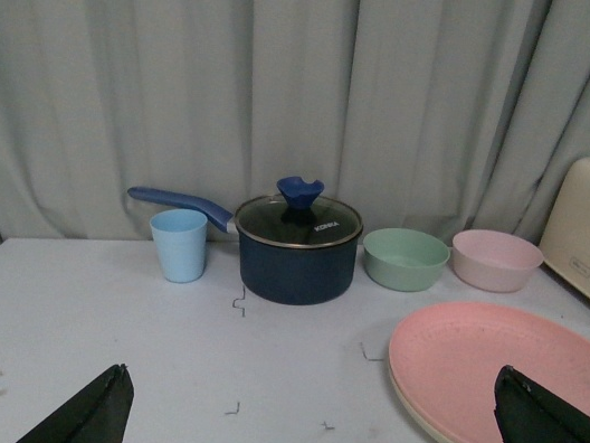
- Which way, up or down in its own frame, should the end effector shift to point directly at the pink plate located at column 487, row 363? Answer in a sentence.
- In the gripper's frame, pointing straight at the pink plate located at column 487, row 363 requires the gripper to move down.
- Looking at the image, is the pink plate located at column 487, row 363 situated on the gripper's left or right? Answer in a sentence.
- The lateral correction needed for the pink plate located at column 487, row 363 is to the right.
